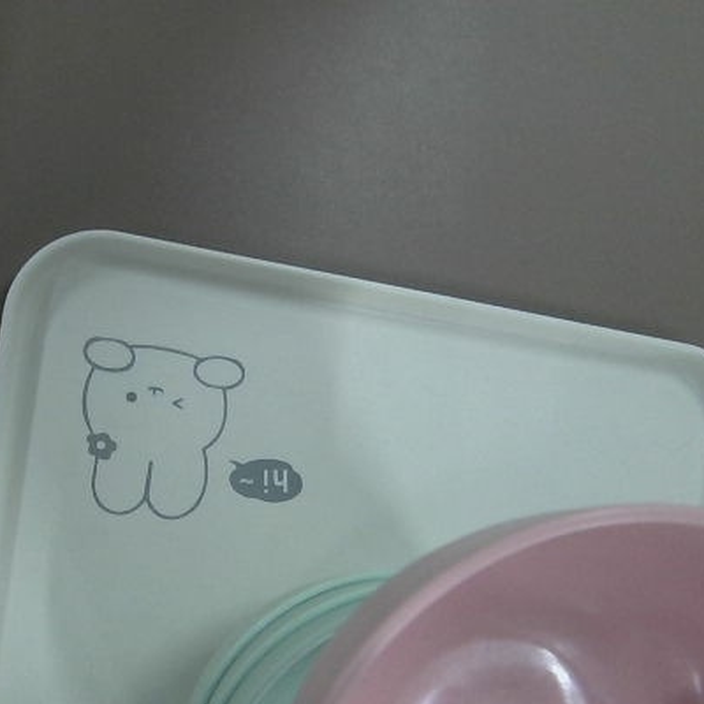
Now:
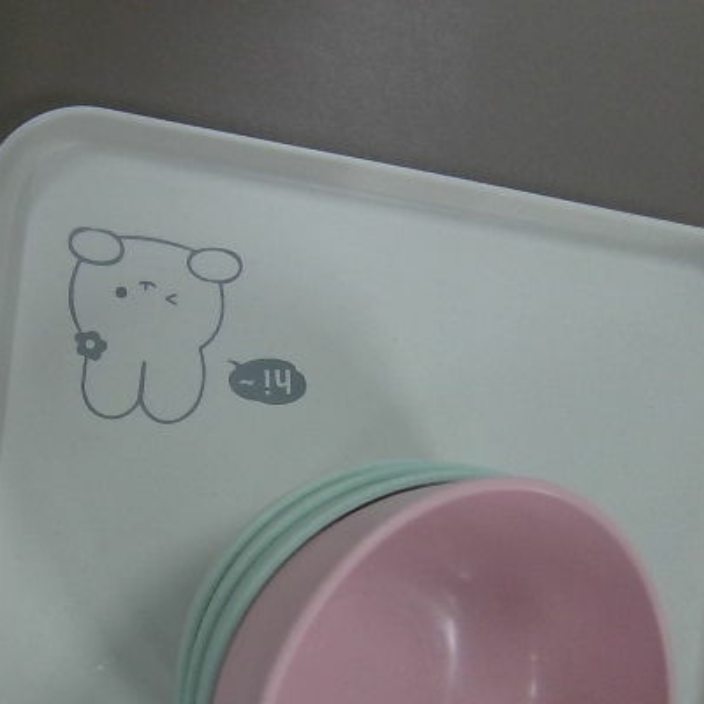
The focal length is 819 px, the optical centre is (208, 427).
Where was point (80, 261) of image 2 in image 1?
[93, 368]
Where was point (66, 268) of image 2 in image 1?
[80, 374]
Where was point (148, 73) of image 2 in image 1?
[162, 196]
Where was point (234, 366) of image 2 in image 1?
[235, 466]
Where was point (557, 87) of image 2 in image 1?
[541, 208]
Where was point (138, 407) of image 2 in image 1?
[144, 504]
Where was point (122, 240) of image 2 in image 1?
[133, 349]
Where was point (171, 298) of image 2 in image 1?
[178, 402]
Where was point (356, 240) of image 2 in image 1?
[351, 349]
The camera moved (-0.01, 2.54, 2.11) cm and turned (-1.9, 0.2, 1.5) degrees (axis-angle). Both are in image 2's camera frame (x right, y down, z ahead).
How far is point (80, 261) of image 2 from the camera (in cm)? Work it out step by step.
Match in image 1: (93, 368)
Lens distortion: small
With the camera's turn undone = (93, 368) rotated by (1.9, -0.2, -1.5) degrees = (88, 344)
Disparity in y = 344 - 261 = 83 px
Pixels from centre = 344 - 427 = -83 px
Depth = (focal length * move down - pixels from centre * move ahead) / disparity = (819 * 2.54 - (-83) * 2.11) / 83 = (2080.26 - (-175.13)) / 83 = 2255.39 / 83 = 27.2 cm
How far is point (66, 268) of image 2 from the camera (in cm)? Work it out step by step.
Match in image 1: (80, 374)
Lens distortion: small
With the camera's turn undone = (80, 374) rotated by (1.9, -0.2, -1.5) degrees = (75, 350)
Disparity in y = 350 - 268 = 82 px
Pixels from centre = 350 - 427 = -77 px
Depth = (focal length * move down - pixels from centre * move ahead) / disparity = (819 * 2.54 - (-77) * 2.11) / 82 = (2080.26 - (-162.47)) / 82 = 2242.73 / 82 = 27.4 cm
